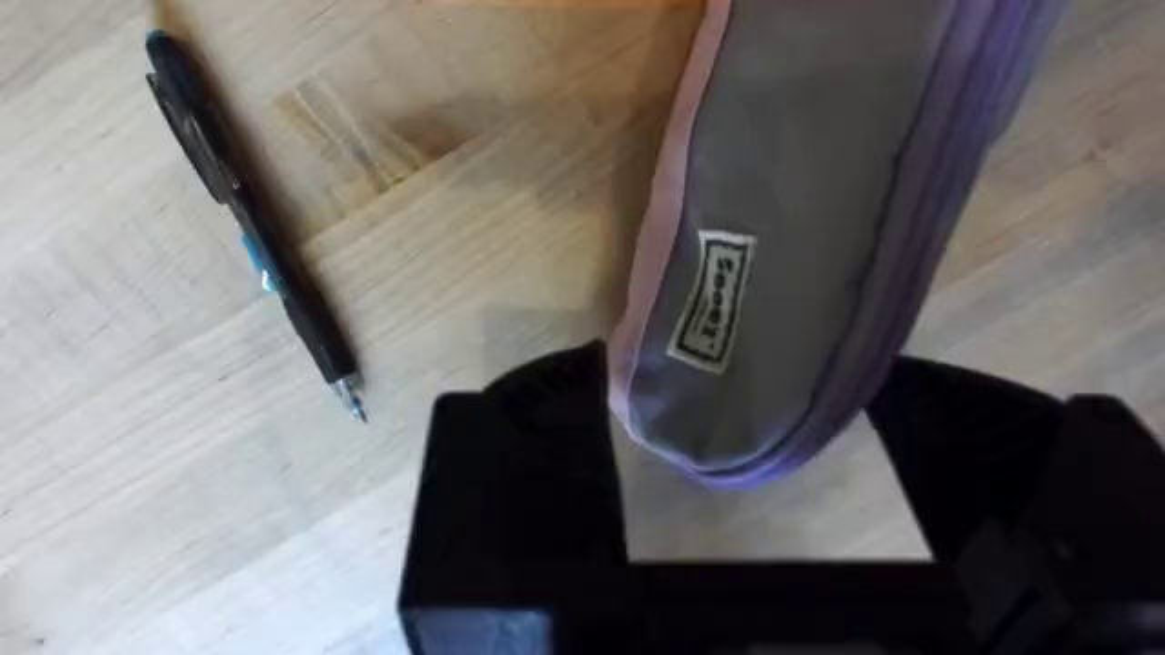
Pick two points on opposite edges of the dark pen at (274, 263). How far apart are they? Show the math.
Actual size ≈ 14.7 cm
Edges: (151, 35), (359, 420)
Size in the image = √((359 - 151)² + (420 - 35)²) = 438 px
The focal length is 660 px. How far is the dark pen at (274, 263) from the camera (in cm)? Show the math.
Depth = focal length · actual size / size in the image = 660 · 14.7 / 438 = 22.2 cm
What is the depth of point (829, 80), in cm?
16.7
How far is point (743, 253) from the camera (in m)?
0.185
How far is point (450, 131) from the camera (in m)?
0.236
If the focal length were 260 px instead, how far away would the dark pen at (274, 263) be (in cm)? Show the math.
Depth = focal length · actual size / size in the image = 260 · 14.7 / 438 = 8.7 cm
